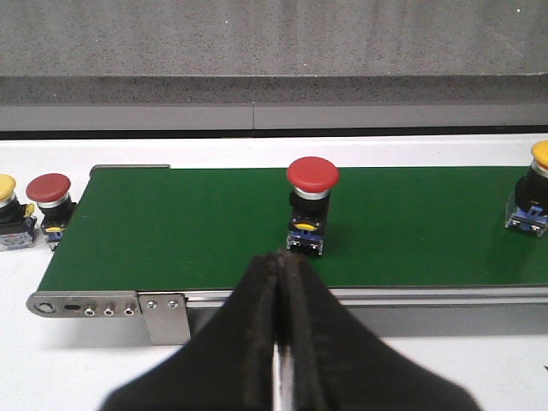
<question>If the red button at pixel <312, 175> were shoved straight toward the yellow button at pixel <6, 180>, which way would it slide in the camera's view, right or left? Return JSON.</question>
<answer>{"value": "left"}</answer>
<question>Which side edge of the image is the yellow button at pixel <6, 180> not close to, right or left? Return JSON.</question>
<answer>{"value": "right"}</answer>
